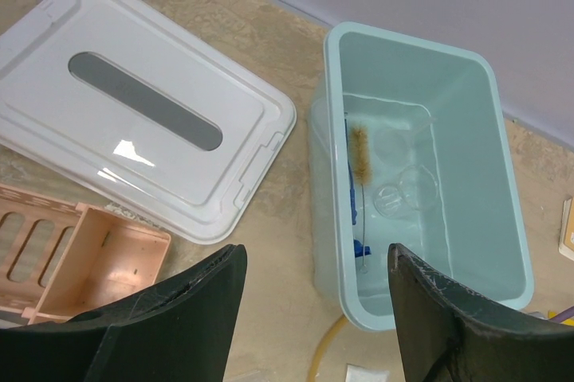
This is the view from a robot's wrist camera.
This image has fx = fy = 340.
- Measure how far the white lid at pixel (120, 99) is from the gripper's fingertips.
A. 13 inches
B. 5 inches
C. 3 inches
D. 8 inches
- A. 13 inches
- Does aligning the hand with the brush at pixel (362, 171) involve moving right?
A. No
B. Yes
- B. Yes
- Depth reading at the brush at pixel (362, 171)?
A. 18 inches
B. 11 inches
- A. 18 inches
